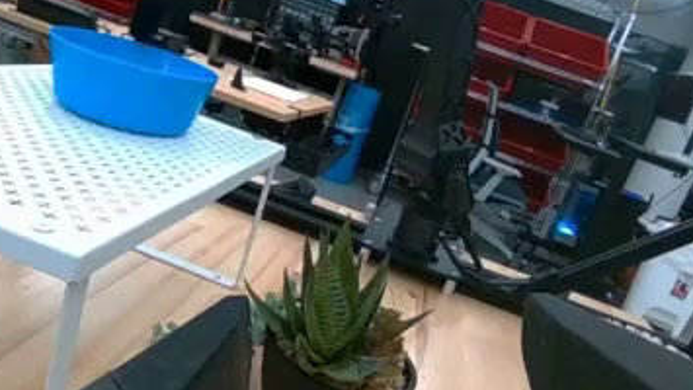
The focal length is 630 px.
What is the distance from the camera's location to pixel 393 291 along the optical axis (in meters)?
0.69

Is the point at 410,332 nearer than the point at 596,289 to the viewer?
Yes

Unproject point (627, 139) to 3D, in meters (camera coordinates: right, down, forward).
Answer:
(1.577, -0.309, 3.582)

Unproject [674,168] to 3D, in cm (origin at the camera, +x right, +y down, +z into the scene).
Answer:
(174.4, -13.7, 338.8)

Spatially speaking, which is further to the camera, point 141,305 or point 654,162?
point 654,162

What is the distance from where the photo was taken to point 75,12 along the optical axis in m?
2.19

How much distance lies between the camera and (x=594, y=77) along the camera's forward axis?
11.872ft

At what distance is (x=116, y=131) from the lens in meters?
0.42

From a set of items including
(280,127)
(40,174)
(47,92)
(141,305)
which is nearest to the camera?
(40,174)

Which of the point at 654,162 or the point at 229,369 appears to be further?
the point at 654,162

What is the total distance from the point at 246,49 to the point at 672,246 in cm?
290.5

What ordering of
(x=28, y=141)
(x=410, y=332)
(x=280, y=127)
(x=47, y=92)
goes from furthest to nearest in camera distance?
(x=280, y=127) > (x=410, y=332) > (x=47, y=92) > (x=28, y=141)

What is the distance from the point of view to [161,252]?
59.0 cm

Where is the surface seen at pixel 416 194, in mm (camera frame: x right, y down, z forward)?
(83, 0, 761)

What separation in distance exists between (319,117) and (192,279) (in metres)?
2.18

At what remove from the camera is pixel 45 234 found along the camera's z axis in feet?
0.81

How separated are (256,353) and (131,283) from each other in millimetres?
152

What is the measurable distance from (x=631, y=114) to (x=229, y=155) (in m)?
3.64

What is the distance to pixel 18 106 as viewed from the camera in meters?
0.40

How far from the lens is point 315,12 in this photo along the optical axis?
3.51 m

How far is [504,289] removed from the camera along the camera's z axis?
2.477 feet

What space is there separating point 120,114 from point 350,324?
209 millimetres

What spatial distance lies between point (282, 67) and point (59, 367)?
320.9cm
